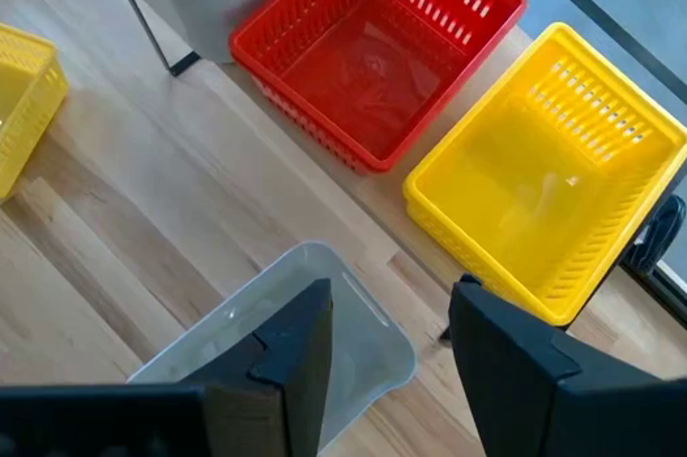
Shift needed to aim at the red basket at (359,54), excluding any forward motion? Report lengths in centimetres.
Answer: Jog 0.5 cm to the left and 6.4 cm up.
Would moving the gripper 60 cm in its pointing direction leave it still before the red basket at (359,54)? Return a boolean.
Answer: false
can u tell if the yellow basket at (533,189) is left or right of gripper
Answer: Going by the photo, right.
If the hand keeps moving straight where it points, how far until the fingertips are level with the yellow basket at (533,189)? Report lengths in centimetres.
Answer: 19.5 cm.
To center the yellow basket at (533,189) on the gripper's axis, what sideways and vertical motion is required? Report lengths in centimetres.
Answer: Aligning the claw with the yellow basket at (533,189) in the gripper frame takes 11.8 cm to the right and 2.8 cm down.
